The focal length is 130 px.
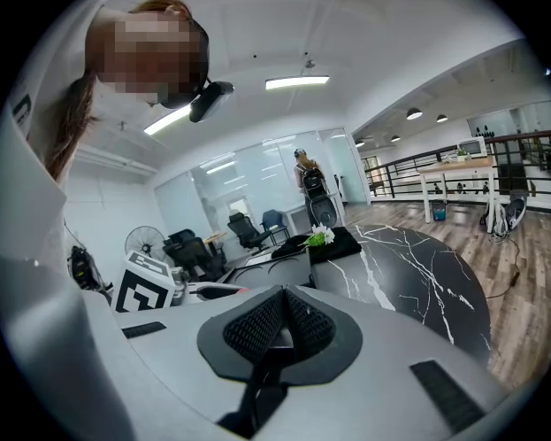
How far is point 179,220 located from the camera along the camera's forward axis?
9.355 ft

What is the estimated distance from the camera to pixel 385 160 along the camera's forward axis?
3.947 m

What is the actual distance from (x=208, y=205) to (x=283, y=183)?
1.819 m

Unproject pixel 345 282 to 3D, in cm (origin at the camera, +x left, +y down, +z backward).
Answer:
(-16.6, 15.1, -27.7)

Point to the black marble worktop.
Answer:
[419, 270]

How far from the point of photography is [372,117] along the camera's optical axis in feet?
7.114

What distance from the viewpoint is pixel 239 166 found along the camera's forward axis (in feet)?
9.539

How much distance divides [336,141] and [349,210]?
207.2 cm

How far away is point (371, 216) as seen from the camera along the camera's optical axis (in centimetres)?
242.1

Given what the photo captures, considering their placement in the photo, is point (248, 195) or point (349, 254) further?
point (248, 195)

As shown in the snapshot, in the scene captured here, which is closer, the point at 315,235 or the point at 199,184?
the point at 315,235

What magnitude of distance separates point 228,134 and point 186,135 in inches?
42.96

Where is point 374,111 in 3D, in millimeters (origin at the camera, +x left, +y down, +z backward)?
(-2193, -2501, -2030)

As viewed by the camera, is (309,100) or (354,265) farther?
(309,100)

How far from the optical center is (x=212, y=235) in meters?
2.730

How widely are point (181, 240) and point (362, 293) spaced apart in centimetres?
176.8

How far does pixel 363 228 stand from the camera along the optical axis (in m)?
0.512

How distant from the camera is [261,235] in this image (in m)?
2.529
